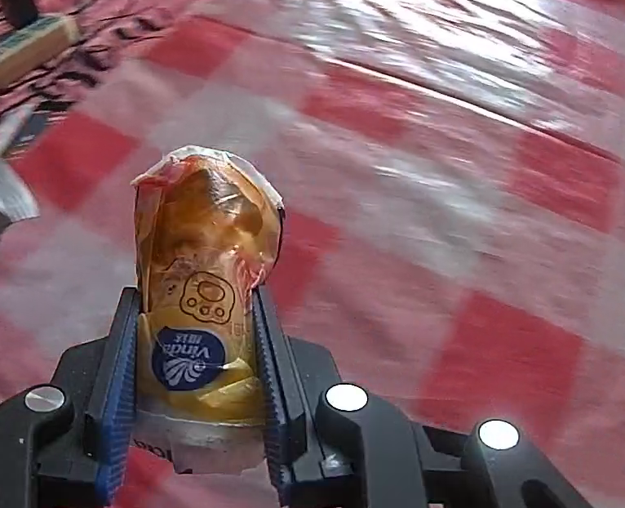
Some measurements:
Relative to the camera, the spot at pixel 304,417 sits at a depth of 8.2 cm.
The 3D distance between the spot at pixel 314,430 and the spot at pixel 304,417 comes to 0.3 cm.
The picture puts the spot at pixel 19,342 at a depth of 18.0 cm.
